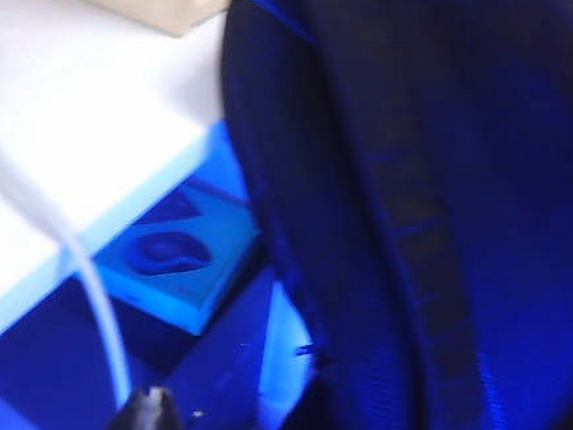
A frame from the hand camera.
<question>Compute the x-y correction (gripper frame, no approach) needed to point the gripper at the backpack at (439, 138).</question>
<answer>right by 159 mm, then down by 101 mm</answer>
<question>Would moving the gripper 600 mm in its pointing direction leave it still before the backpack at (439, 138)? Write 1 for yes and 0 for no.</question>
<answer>0</answer>
